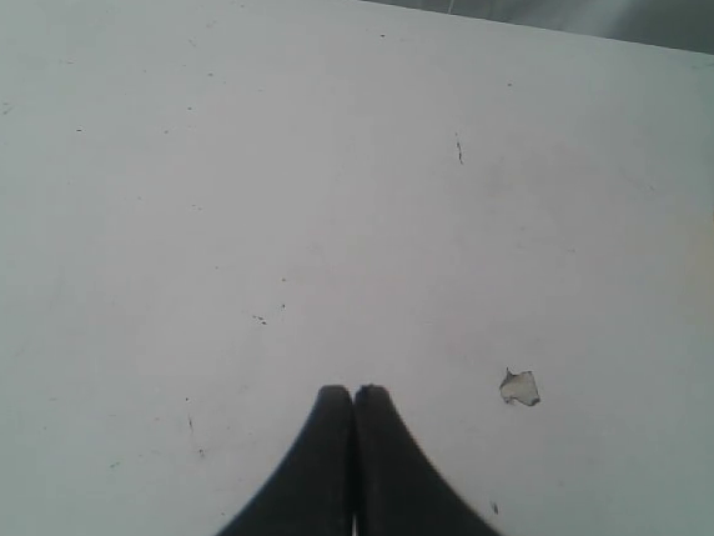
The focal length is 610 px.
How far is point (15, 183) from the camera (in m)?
0.364
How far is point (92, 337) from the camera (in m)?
0.294
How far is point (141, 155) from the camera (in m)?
0.395
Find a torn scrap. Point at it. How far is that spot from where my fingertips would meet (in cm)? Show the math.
Where the fingertips would meet: at (352, 431), depth ~ 12.0 cm
Torn scrap: at (519, 387), depth ~ 30.6 cm
Forward = object depth - fingertip depth = 30.6 - 12.0 = 18.6 cm
Right of the fingertips ~ 8.6 cm
Down from the fingertips ~ 2.8 cm
Total distance = sqrt(forward**2 + right**2 + down**2) = sqrt(18.6**2 + 8.6**2 + 2.8**2) = 20.7 cm
